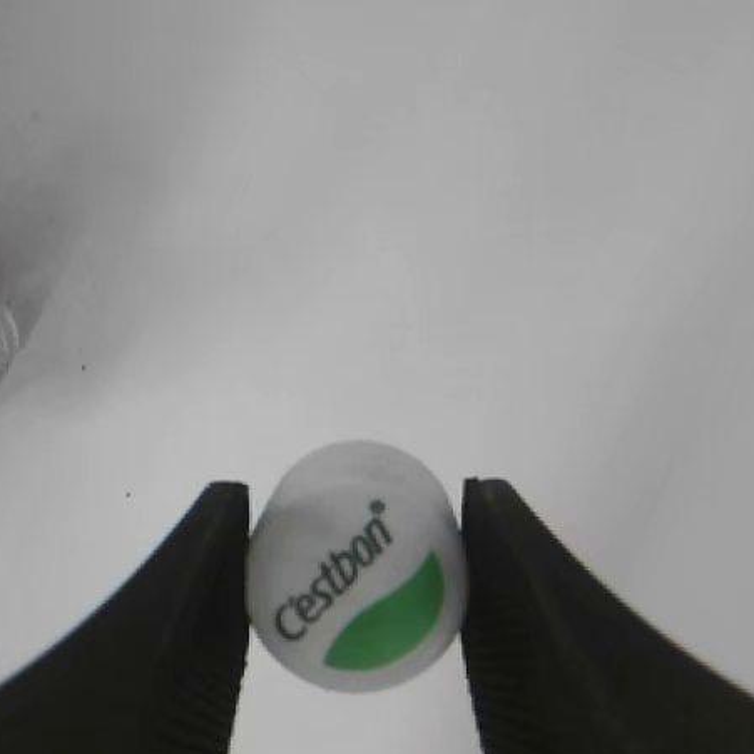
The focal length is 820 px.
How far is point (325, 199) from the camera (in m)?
0.336
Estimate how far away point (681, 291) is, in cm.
33.2
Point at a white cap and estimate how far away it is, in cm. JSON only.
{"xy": [356, 567], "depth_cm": 10.9}
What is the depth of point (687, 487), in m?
0.336
